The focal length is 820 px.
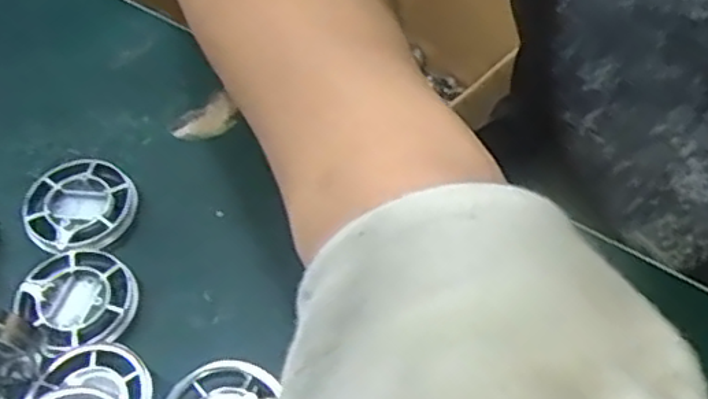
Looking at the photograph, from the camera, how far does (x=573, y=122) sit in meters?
0.327

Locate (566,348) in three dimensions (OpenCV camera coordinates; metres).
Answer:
(0.036, 0.026, 0.141)

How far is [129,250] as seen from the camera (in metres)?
0.291

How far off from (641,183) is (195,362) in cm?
18.7

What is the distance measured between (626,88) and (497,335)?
0.197m

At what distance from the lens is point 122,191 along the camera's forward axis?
11.75 inches

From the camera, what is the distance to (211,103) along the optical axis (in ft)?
1.092

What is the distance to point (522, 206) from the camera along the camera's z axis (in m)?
0.177

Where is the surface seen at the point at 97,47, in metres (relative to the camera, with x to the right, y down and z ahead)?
(-0.110, -0.065, 0.356)

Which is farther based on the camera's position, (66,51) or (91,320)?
(66,51)

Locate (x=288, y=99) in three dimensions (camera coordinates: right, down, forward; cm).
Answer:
(-2.6, -4.0, 33.0)

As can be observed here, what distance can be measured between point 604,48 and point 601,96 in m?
0.019

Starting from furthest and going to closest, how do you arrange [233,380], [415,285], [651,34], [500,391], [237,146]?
1. [237,146]
2. [651,34]
3. [233,380]
4. [415,285]
5. [500,391]

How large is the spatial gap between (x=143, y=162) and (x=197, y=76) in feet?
0.155

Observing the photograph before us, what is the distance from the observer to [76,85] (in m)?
0.345

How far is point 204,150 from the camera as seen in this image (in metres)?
0.325

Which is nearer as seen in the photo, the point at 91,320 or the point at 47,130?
the point at 91,320

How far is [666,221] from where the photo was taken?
0.339 metres

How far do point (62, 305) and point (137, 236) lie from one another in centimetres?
3.6

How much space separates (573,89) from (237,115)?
13.2 cm

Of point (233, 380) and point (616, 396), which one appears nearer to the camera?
point (616, 396)

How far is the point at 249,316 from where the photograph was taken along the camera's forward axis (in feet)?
0.914

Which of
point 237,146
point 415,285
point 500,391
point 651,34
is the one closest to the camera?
point 500,391
